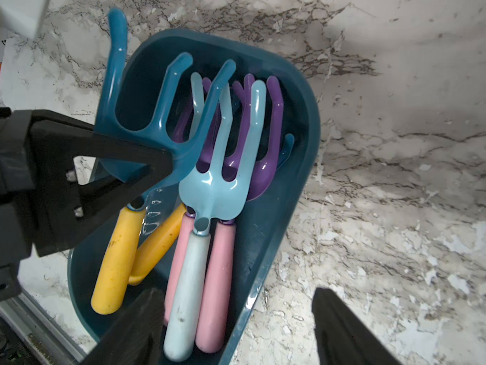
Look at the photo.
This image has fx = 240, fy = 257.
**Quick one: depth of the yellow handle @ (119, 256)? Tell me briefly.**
Roughly 177 mm from the viewpoint.

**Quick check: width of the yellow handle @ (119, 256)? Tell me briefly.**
22 mm wide.

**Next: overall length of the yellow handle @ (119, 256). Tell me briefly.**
Best guess, 82 mm.

